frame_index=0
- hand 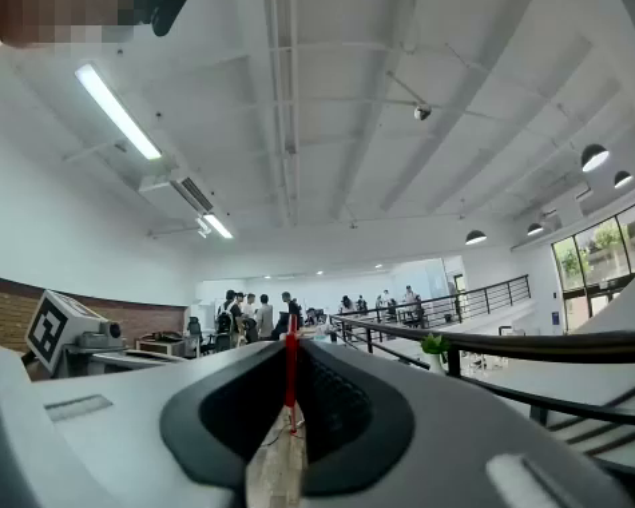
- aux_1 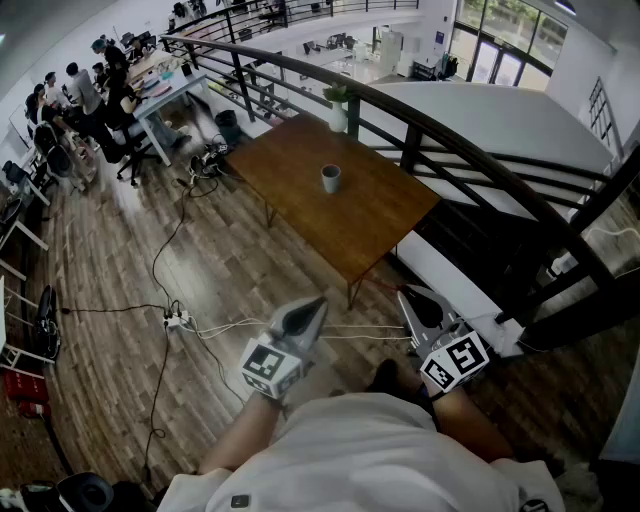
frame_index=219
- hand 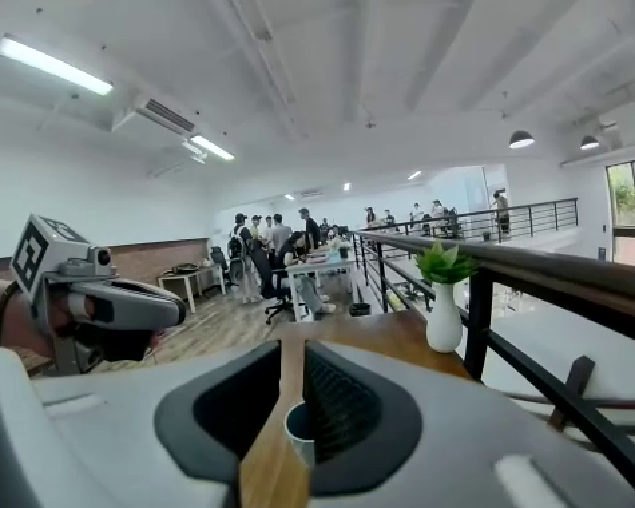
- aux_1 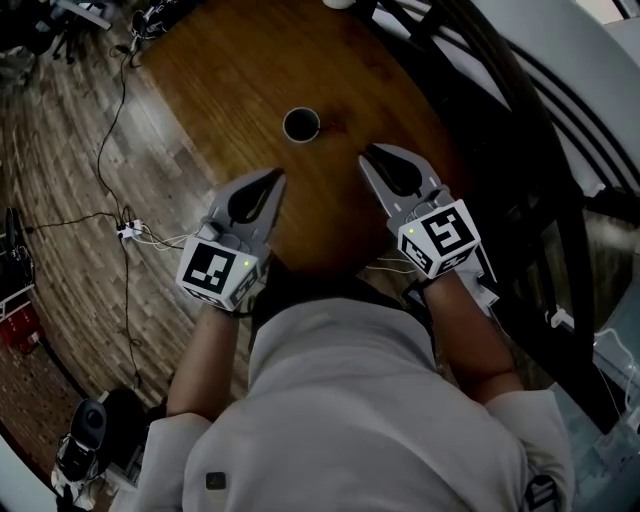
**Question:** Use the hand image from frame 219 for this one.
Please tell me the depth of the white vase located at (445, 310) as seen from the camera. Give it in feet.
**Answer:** around 1.7 feet

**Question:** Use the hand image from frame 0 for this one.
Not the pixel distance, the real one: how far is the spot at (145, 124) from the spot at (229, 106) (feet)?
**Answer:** around 3.5 feet

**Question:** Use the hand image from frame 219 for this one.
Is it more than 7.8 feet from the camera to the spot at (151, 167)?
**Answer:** yes

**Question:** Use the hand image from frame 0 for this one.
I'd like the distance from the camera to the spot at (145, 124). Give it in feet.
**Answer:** around 5.3 feet

